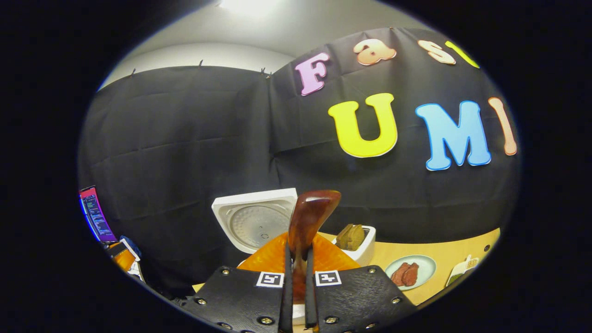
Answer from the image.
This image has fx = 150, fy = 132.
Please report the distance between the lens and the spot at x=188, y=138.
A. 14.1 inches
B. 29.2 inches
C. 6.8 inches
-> B. 29.2 inches
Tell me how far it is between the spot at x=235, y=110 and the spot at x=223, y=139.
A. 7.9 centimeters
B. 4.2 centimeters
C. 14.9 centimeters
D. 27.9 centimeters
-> D. 27.9 centimeters
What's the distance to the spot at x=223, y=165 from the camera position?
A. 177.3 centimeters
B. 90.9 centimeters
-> B. 90.9 centimeters
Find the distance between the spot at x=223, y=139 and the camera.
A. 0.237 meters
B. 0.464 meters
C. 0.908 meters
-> C. 0.908 meters
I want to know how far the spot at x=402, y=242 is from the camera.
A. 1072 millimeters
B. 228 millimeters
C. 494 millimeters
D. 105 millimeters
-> C. 494 millimeters
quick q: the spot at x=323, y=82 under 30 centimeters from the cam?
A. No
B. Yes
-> A. No
